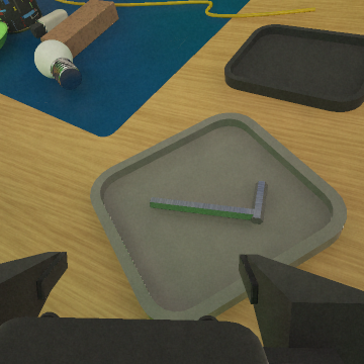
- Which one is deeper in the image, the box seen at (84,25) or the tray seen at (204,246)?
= box
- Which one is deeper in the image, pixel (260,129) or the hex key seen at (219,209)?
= pixel (260,129)
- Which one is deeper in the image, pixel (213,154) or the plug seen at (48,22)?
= plug seen at (48,22)
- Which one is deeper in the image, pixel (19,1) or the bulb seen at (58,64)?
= pixel (19,1)
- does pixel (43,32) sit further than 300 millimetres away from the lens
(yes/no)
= Yes.
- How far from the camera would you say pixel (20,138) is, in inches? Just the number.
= 13.6
